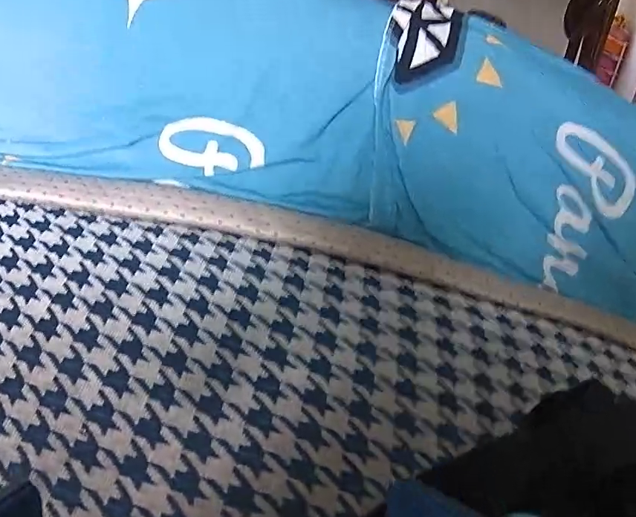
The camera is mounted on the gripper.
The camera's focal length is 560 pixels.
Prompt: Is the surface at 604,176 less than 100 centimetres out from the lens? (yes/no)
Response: yes

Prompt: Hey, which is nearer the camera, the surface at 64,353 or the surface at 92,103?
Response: That's the surface at 64,353.

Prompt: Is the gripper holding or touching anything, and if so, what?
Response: Nothing that can be clearly seen

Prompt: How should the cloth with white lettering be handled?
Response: Pinch a loose fold or edge and lift it slowly so the fabric doesn't snag or bunch up.

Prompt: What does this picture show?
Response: A bright blue cloth with white lettering and yellow triangles lies beyond a beige dotted edging and a dark blue and beige houndstooth fabric, with dark objects in the lower corners.

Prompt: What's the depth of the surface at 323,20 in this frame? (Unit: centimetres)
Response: The surface at 323,20 sits about 36.1 centimetres away.

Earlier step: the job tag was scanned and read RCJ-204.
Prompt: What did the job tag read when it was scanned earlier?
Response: The job tag read RCJ-204.

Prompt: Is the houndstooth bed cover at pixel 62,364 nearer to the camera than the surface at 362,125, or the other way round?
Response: The houndstooth bed cover at pixel 62,364 is closer to the camera.

